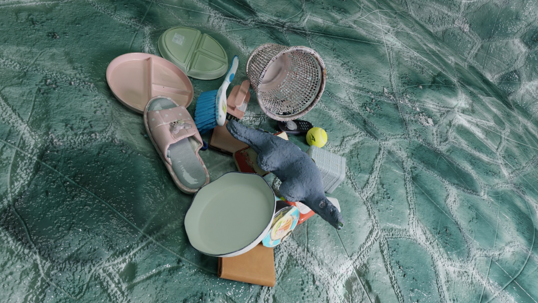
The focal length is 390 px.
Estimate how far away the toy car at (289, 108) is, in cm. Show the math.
Opposite edges: (278, 110), (299, 110)
Actual size ≈ 6.9 cm
Size in pixels = 299 - 278 = 21 px
Depth = focal length * actual size / size in pixels = 390 * 6.9 / 21 = 128.1 cm
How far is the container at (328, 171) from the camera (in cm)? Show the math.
Opposite edges: (311, 145), (332, 192)
Actual size ≈ 14.5 cm
Size in pixels = sqrt((332 - 311)^2 + (192 - 145)^2) = 51 px
Depth = focal length * actual size / size in pixels = 390 * 14.5 / 51 = 110.9 cm
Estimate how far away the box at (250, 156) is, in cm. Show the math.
Opposite edges: (235, 164), (289, 140)
Actual size ≈ 15.6 cm
Size in pixels = sqrt((289 - 235)^2 + (164 - 140)^2) = 59 px
Depth = focal length * actual size / size in pixels = 390 * 15.6 / 59 = 103.1 cm
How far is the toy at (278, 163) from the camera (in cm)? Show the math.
Opposite edges: (228, 120), (342, 226)
Actual size ≈ 37.0 cm
Size in pixels = sqrt((342 - 228)^2 + (226 - 120)^2) = 156 px
Depth = focal length * actual size / size in pixels = 390 * 37.0 / 156 = 92.5 cm
